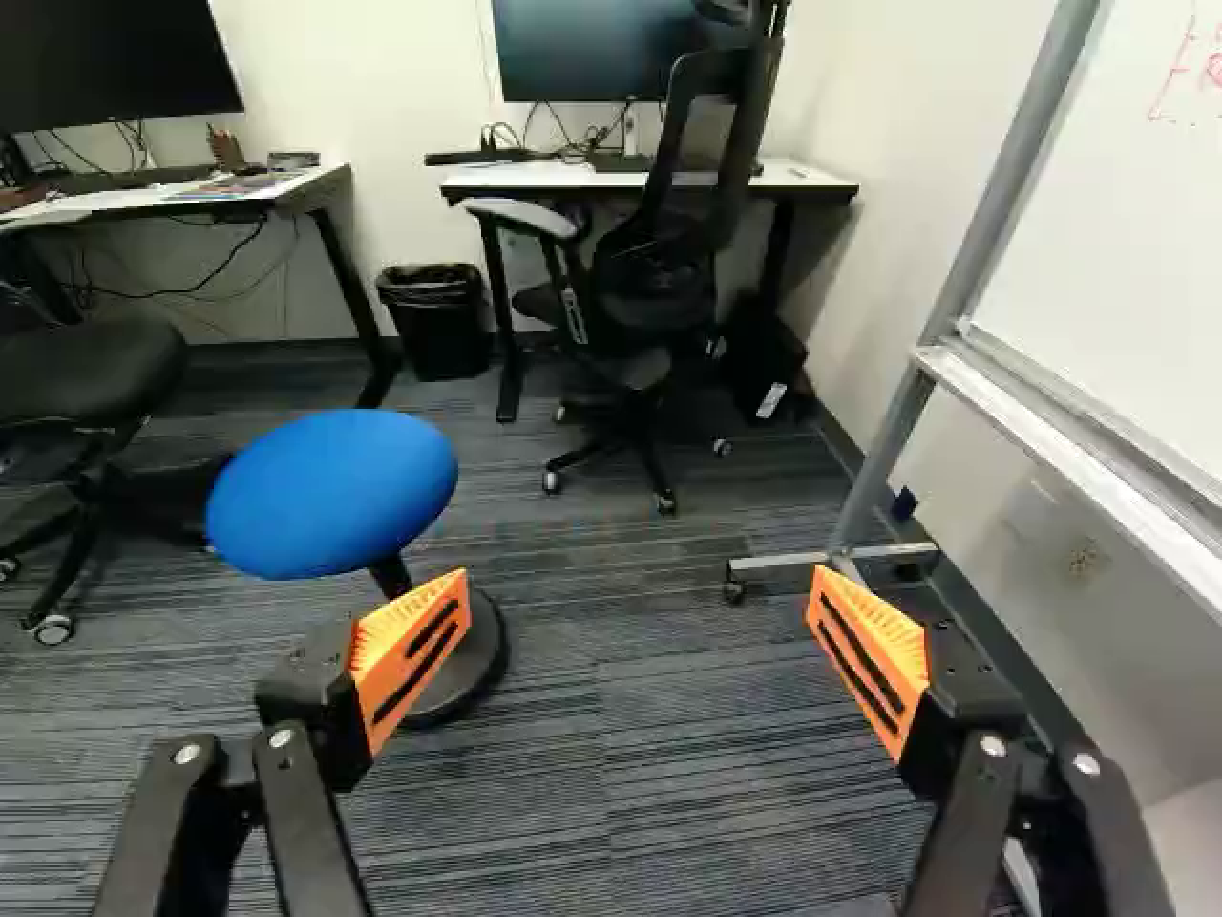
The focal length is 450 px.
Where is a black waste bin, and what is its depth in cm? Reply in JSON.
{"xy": [434, 300], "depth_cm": 174.5}
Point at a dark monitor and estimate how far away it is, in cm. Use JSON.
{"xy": [562, 48], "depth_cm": 132.2}
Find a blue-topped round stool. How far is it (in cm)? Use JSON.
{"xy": [329, 495], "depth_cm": 59.0}
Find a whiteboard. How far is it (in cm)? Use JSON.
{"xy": [1104, 285], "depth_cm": 50.9}
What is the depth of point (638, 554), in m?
1.271
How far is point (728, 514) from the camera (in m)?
1.388
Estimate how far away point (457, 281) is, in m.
1.748
